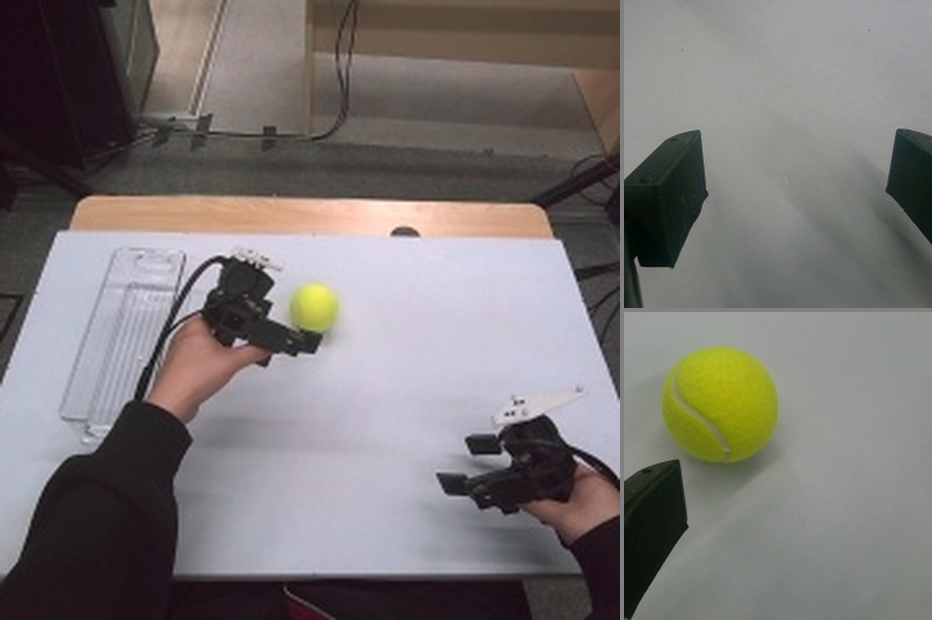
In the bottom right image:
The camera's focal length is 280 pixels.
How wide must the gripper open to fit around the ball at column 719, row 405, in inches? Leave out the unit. 2.4
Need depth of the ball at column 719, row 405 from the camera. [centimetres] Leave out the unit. 13.4
